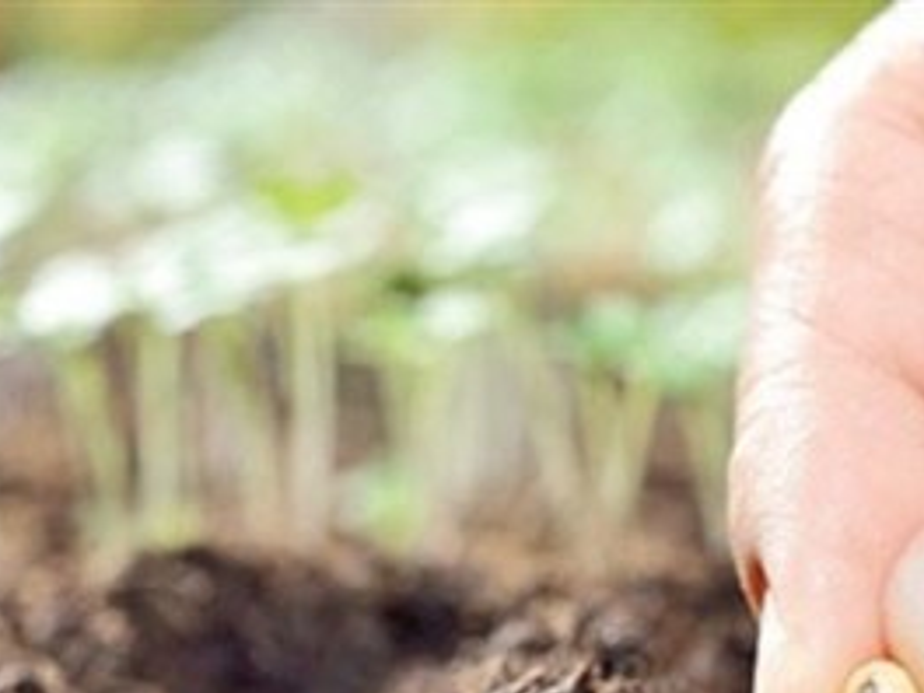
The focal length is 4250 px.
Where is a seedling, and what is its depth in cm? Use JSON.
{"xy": [85, 383], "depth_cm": 63.7}
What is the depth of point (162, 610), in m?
0.544
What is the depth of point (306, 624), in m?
0.548
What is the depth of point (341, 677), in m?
0.541
